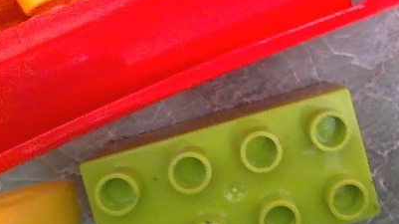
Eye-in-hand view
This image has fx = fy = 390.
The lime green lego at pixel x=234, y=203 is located 8mm from the end effector's fingertips.
